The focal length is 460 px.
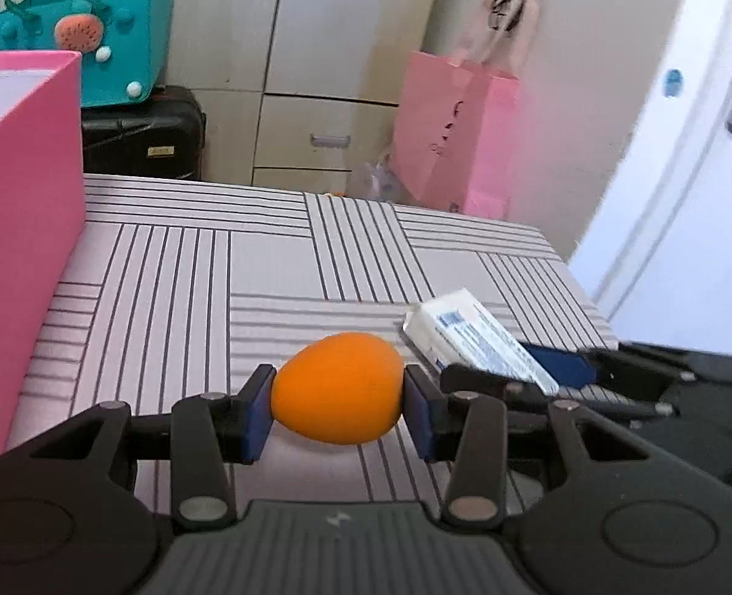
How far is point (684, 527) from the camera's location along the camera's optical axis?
0.162 ft

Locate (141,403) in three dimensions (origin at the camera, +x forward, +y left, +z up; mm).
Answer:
(180, 97, -47)

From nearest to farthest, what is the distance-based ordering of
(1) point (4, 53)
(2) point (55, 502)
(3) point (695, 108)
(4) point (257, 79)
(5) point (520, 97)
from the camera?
(2) point (55, 502), (1) point (4, 53), (3) point (695, 108), (5) point (520, 97), (4) point (257, 79)

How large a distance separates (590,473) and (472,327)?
0.547 feet

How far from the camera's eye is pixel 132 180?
30.0 centimetres

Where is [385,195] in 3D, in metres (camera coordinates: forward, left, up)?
(1.028, -0.045, 0.232)

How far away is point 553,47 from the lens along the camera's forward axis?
1.890 feet

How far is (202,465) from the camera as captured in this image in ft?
0.237

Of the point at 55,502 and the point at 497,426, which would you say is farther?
the point at 497,426

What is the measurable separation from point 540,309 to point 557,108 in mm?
419

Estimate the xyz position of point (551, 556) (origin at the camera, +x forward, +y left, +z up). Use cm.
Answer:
(5.0, -2.5, -3.4)

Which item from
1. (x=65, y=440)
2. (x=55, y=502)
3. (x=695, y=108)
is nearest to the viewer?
(x=55, y=502)

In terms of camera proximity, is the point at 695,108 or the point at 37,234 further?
the point at 695,108

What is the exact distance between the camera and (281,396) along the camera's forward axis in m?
0.139

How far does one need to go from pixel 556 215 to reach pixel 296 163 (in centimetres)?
68.0

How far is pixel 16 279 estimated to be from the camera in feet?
0.499

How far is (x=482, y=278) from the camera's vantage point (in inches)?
12.68

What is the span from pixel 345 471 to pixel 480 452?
117 millimetres

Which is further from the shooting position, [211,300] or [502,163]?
[502,163]

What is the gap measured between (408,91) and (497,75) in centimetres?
25.5

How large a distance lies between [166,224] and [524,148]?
0.569 meters

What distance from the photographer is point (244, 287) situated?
25.2cm

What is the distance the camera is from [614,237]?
0.559 m
